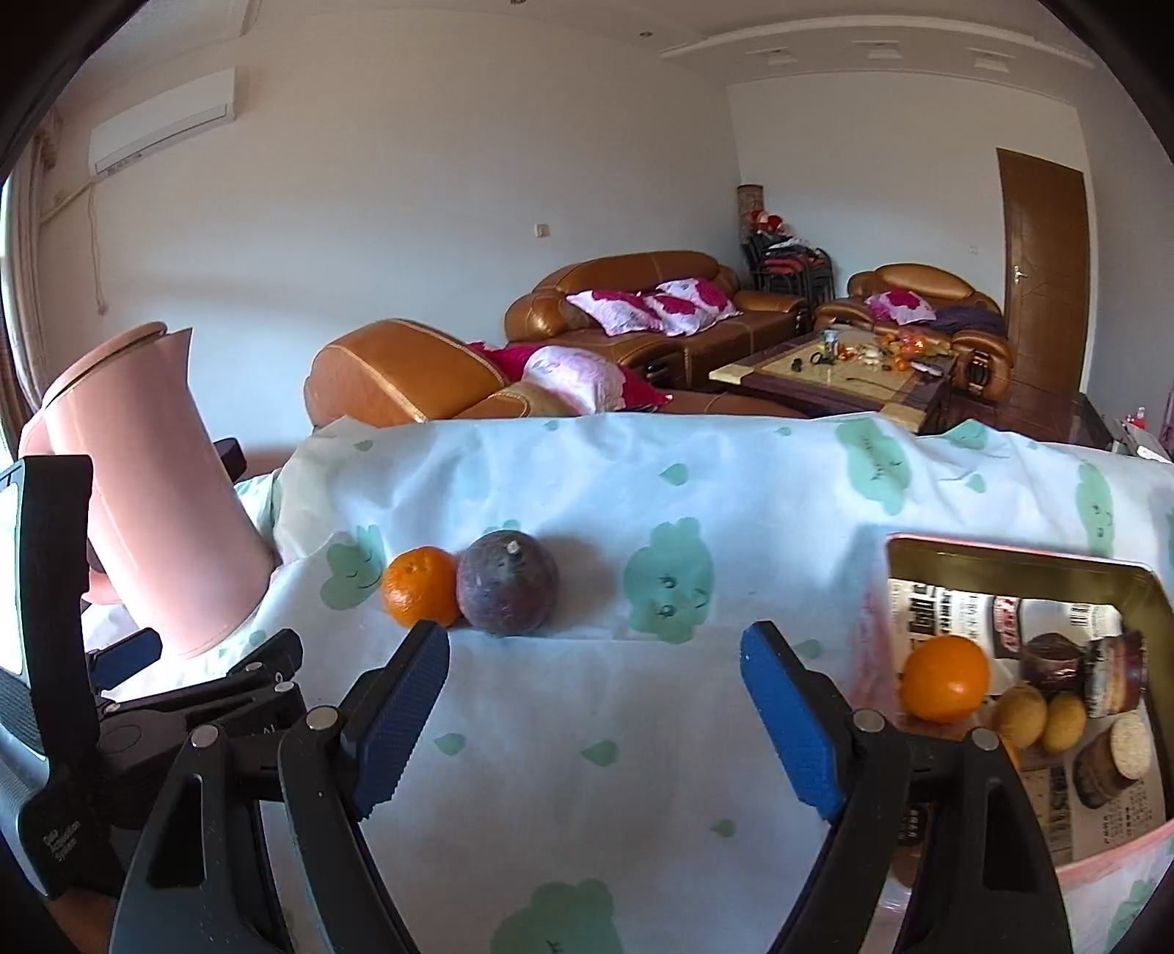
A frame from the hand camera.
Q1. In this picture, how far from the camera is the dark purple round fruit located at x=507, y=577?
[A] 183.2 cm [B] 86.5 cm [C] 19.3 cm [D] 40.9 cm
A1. [C]

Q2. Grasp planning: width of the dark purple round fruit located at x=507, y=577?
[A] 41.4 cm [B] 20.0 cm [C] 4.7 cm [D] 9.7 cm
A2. [C]

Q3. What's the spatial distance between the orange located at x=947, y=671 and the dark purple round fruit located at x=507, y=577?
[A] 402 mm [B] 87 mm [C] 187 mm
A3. [C]

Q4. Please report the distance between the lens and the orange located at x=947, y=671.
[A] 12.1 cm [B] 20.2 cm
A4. [A]

